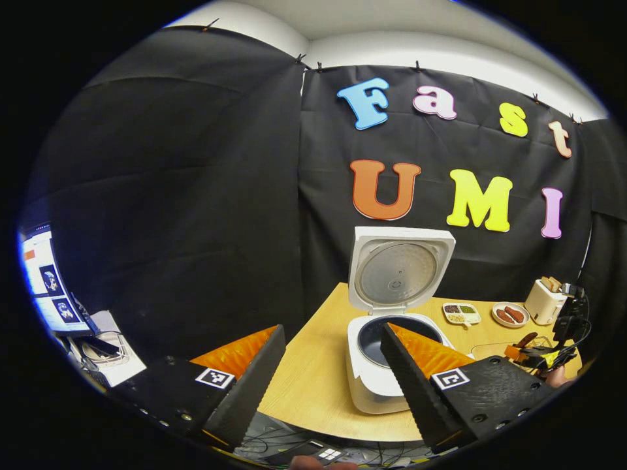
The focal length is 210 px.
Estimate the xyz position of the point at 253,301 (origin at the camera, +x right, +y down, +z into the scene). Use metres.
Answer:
(-0.276, 0.337, 0.869)

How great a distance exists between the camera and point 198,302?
2.193 ft

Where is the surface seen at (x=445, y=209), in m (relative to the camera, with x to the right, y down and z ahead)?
(0.605, -0.137, 0.822)

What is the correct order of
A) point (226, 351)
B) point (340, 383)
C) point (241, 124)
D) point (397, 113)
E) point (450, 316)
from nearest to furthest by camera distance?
point (226, 351) < point (340, 383) < point (450, 316) < point (241, 124) < point (397, 113)

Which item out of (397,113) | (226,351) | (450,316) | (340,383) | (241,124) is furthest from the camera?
(397,113)

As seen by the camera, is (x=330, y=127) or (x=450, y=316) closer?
(x=450, y=316)

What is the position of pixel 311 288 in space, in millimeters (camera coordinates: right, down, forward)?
(-14, 336, 1129)

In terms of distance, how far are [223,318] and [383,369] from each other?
2.258ft

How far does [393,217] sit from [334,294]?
1.575 feet

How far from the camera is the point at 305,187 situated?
3.332 feet

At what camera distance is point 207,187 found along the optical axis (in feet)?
2.167

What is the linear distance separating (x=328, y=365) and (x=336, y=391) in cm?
10.2

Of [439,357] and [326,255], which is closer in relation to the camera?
[439,357]

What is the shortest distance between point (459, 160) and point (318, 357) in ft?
3.498

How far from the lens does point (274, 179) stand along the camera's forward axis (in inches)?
34.87

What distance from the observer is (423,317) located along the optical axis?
47.1 cm

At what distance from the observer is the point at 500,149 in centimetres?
62.2

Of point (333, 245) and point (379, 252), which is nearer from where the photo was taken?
point (379, 252)

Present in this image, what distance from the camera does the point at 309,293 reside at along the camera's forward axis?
44.95 inches

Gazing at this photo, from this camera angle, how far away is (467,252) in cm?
78.7

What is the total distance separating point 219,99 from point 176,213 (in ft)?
1.665

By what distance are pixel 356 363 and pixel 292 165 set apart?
924mm

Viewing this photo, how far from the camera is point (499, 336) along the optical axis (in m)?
0.424
